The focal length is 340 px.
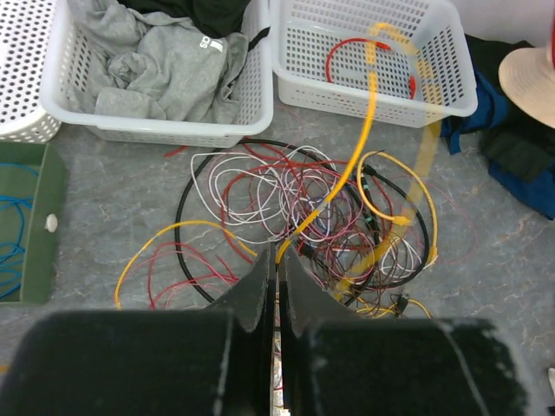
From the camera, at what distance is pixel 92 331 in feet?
0.11

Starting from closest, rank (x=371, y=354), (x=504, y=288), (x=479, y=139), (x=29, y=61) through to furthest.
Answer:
(x=371, y=354) < (x=29, y=61) < (x=504, y=288) < (x=479, y=139)

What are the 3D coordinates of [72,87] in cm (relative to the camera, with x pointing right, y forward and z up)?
(-25.1, 40.1, 14.6)

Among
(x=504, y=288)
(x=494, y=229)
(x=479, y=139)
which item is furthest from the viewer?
(x=479, y=139)

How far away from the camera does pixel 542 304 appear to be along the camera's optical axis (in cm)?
59.1

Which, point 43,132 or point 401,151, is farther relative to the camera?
point 401,151

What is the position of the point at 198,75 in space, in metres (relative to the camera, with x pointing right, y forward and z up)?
(-0.116, 0.464, 0.183)

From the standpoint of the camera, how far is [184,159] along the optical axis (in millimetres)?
502

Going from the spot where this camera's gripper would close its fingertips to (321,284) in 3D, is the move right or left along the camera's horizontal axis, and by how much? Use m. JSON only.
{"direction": "right", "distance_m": 0.057}

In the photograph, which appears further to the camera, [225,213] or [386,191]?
[386,191]

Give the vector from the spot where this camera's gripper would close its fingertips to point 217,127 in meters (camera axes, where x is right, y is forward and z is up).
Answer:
(-0.076, 0.256, 0.116)

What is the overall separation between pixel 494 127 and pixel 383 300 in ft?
1.47

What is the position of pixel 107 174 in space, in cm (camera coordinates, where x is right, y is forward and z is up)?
(-24.2, 46.5, 4.8)

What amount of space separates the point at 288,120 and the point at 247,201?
0.17m

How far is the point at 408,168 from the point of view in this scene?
610 mm

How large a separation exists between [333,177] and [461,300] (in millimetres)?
290

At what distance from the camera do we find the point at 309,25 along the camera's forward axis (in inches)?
25.48

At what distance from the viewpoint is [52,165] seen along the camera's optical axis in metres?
0.40

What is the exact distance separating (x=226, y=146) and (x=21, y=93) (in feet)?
0.95

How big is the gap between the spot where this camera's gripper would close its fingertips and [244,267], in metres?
0.33

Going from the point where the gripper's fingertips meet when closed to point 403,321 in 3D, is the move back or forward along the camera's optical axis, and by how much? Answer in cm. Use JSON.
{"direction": "back", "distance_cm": 11.6}

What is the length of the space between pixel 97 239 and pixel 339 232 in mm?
330

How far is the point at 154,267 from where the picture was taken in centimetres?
44.2

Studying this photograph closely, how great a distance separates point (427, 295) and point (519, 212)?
28.8 cm

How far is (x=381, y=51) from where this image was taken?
676 millimetres

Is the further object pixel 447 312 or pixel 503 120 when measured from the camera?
pixel 503 120

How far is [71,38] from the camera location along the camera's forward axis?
41.4cm
